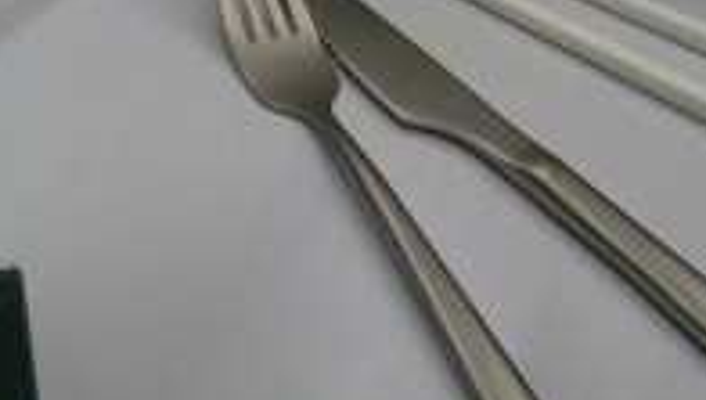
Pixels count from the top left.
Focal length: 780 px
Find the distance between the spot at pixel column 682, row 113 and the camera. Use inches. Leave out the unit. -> 8.4
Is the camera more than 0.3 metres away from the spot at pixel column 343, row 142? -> No
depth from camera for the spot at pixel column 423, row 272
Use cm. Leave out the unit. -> 16.3
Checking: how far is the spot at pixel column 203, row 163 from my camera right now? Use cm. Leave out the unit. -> 17.8
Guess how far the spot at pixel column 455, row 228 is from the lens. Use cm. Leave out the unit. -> 17.6
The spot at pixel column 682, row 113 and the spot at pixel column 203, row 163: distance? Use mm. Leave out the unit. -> 129
